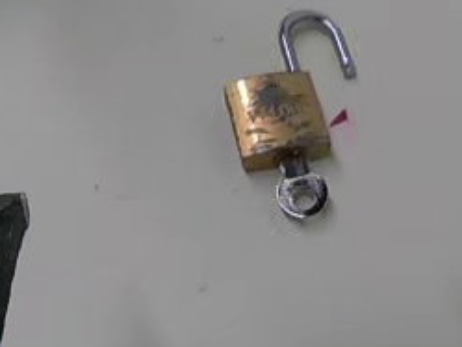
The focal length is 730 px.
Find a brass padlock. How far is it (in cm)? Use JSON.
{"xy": [275, 110], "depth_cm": 18.6}
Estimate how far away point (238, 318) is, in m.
0.166
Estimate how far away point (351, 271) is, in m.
0.170
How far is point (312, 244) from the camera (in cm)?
17.4
